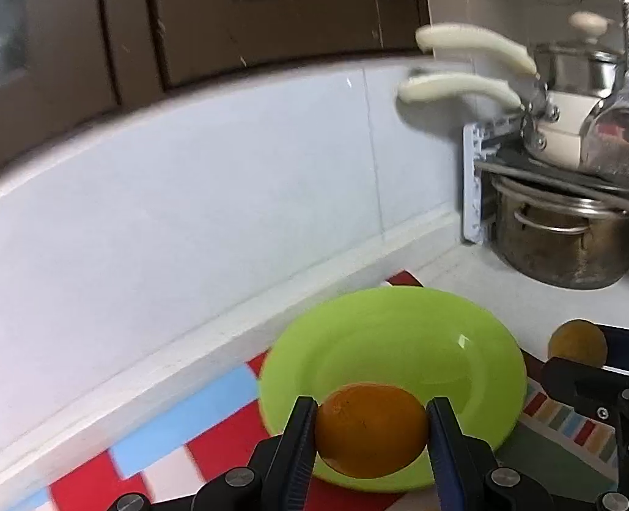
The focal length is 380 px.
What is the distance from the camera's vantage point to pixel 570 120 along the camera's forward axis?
30.7cm

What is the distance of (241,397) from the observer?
0.32 metres

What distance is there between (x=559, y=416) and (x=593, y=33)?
16.02 inches

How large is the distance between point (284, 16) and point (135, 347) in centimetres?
35.4

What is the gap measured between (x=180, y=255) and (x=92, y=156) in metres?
0.11

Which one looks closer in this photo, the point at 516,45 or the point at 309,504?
the point at 309,504

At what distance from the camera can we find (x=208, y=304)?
0.33 m

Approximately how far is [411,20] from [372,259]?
0.33 m

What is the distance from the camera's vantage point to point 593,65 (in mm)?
272

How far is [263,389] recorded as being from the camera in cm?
29.8

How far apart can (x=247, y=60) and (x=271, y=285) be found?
9.05 inches

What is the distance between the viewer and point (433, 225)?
45.6 centimetres

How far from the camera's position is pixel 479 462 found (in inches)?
2.79

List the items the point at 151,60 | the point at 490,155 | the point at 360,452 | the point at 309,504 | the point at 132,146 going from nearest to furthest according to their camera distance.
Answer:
the point at 360,452 < the point at 309,504 < the point at 132,146 < the point at 151,60 < the point at 490,155

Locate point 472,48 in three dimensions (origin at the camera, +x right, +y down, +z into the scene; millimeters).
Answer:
(143, -210, 306)

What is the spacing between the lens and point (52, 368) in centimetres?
25.5

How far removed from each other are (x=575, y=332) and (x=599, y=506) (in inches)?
3.71

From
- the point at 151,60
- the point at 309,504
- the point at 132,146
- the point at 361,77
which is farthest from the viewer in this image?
the point at 361,77

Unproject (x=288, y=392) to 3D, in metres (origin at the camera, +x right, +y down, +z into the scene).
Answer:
(-0.023, 0.112, 0.297)

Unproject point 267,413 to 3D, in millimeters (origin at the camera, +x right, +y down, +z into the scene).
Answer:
(-40, 122, 276)

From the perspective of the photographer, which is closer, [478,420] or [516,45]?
[478,420]

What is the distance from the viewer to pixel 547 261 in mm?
362
